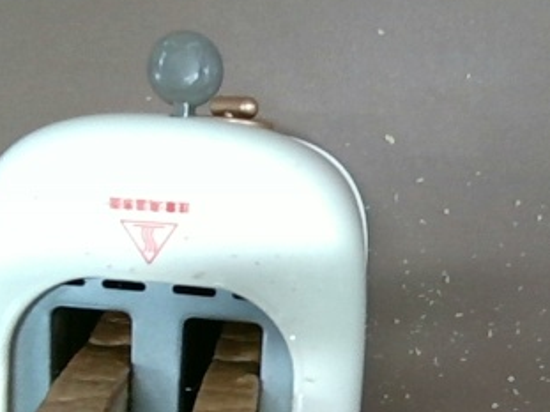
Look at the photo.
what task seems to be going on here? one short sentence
someone seems to be making toast.

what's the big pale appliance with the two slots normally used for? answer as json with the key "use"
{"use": "toasting bread"}

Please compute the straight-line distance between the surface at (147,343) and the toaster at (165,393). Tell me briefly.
I'd say 1.7 cm.

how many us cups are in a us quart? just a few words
four cups

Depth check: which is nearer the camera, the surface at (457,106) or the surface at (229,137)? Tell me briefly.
The surface at (229,137) is nearer.

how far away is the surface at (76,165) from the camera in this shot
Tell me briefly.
It's roughly 21.4 cm from the lens.

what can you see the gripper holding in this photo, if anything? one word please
nothing

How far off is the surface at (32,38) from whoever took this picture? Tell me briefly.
38.0 cm from the camera.

